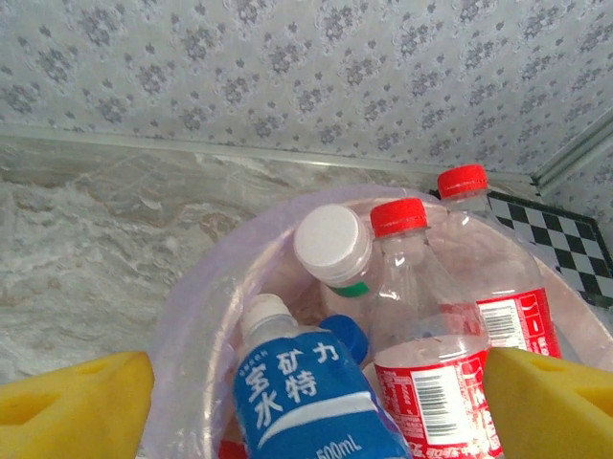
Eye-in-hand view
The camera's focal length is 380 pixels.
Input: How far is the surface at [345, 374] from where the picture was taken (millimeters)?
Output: approximately 165 mm
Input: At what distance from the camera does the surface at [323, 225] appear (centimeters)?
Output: approximately 20.2 cm
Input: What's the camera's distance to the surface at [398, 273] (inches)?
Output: approximately 8.0 in
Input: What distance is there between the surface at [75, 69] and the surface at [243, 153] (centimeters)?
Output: approximately 26.0 cm
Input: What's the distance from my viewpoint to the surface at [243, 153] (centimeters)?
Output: approximately 64.0 cm
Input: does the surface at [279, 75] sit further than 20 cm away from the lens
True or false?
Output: true
